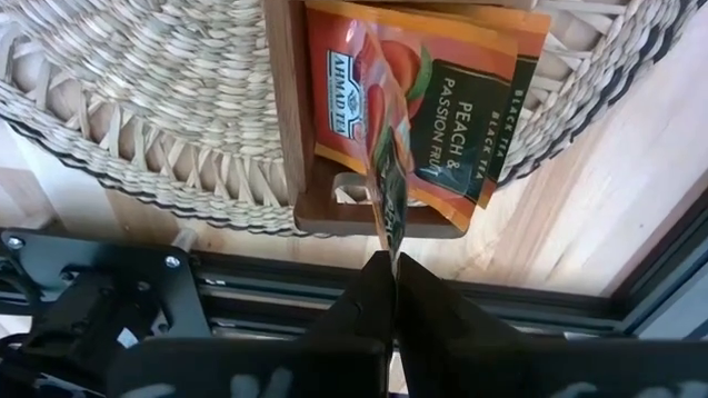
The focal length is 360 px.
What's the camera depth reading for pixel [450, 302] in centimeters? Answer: Approximately 7.1 cm.
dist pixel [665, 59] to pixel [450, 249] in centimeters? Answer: Approximately 14.8 cm.
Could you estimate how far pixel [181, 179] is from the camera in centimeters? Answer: Approximately 22.0 cm.
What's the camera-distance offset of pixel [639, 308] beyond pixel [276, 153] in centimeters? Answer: Approximately 3.8 cm.
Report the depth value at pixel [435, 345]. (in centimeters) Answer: Approximately 6.3 cm.
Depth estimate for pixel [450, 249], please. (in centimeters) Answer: Approximately 24.4 cm.
